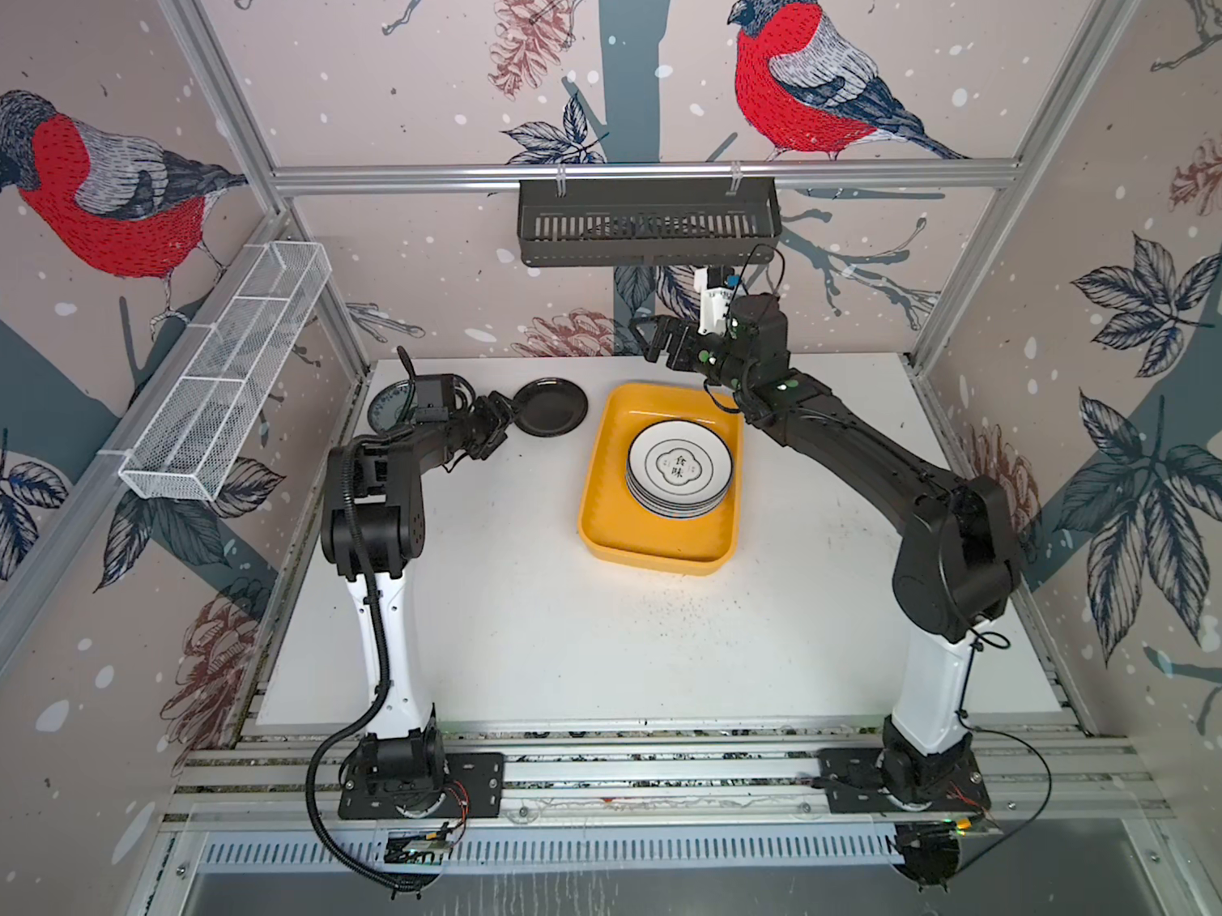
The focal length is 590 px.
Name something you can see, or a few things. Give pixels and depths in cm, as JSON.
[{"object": "small black plate", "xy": [547, 406], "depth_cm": 113.4}, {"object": "black hanging wire basket", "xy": [564, 221], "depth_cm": 95.2}]
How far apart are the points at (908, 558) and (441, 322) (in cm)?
95.7
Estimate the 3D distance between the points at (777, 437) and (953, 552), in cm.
21.6
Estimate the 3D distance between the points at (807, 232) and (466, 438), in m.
0.69
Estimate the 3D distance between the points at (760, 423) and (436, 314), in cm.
75.9
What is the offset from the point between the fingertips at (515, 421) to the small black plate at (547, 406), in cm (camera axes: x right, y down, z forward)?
5.4, -2.7, 4.0
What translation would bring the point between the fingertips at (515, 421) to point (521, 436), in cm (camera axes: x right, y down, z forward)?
1.0, 2.7, 0.3
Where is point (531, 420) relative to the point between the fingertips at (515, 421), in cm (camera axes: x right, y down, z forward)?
2.7, -0.1, 2.1
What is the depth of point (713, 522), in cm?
98.2
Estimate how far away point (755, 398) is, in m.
0.69
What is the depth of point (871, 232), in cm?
105.6
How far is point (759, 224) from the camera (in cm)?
95.0
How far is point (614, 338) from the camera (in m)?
1.24
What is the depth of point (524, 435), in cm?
109.7
